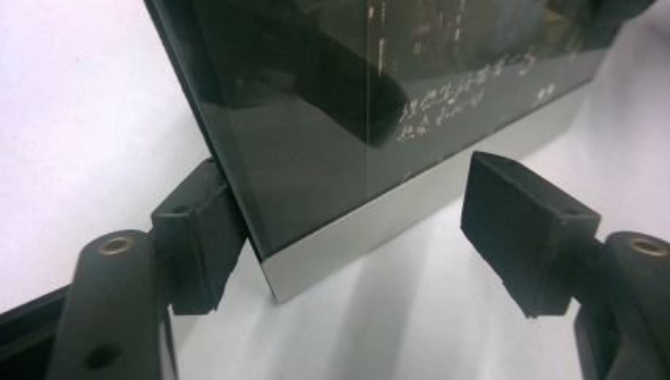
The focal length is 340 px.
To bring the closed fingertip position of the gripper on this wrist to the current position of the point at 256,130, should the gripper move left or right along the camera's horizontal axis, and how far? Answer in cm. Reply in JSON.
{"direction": "left", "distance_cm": 2.5}

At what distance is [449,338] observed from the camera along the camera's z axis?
0.385 feet

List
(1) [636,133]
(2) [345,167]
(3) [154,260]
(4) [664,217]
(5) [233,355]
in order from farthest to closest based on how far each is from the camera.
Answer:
(1) [636,133] → (4) [664,217] → (5) [233,355] → (2) [345,167] → (3) [154,260]

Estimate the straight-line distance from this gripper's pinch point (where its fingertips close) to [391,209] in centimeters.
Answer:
1.0

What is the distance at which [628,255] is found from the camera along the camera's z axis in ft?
0.199

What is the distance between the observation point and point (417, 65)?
0.266 feet

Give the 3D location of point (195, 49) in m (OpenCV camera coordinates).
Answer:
(-0.022, -0.022, 0.054)

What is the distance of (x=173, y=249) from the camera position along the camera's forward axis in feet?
0.230

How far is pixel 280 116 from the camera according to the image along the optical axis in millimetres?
69

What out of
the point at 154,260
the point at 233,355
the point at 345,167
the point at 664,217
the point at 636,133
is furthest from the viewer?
the point at 636,133

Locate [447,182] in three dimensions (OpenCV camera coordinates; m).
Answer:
(0.041, -0.003, 0.125)

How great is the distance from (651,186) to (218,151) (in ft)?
0.624

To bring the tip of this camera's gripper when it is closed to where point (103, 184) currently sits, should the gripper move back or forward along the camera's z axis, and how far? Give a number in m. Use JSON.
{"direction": "forward", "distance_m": 0.026}

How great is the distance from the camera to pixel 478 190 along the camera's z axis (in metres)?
0.090

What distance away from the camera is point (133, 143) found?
0.148 m

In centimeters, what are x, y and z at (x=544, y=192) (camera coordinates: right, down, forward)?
(4.6, 0.0, 7.5)

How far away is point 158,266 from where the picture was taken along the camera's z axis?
0.068m

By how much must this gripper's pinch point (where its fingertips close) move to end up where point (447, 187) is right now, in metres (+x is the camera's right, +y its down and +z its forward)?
(0.032, -0.003, 0.016)

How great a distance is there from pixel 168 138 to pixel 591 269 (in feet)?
0.507

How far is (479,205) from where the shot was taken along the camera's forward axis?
8.9 centimetres

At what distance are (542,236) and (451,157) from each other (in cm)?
4.8

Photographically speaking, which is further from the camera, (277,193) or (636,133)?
(636,133)

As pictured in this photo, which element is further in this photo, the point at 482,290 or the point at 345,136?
the point at 482,290

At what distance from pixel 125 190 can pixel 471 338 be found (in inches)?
5.58

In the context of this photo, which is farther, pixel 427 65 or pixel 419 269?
pixel 419 269

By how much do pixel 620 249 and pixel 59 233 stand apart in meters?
0.167
